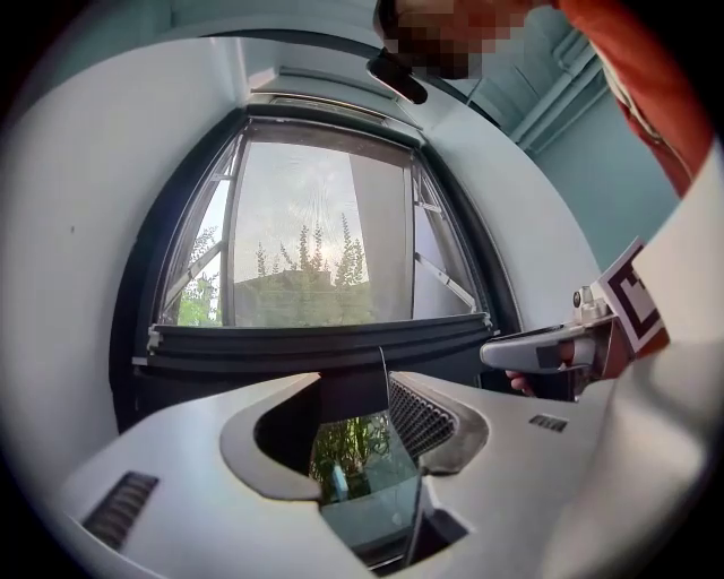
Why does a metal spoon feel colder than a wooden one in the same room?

Metal conducts heat away from your hand faster than wood does.

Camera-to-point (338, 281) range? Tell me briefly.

0.612 m or so.

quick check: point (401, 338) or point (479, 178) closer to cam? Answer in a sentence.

Pretty sure it's point (401, 338).

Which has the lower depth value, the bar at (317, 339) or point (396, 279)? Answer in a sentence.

I'd say the bar at (317, 339).

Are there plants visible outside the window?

Yes, there are.

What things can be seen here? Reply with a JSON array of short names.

["window", "plants", "gripper jaws", "person in orange sleeve", "handheld device", "black-and-white marker", "ceiling pipes", "wall"]

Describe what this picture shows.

A fisheye view past gripper jaws shows a window with greenery outside, while a person in an orange top is at the right beside another handheld device with a black-and-white marker.

